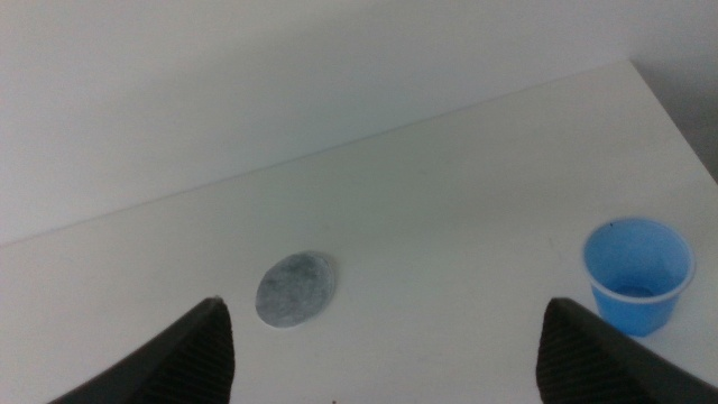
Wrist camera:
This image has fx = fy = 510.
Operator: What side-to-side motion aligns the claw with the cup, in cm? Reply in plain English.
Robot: Roughly 20.6 cm to the right.
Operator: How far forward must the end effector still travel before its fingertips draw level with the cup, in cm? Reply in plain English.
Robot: I'd say 25.0 cm.
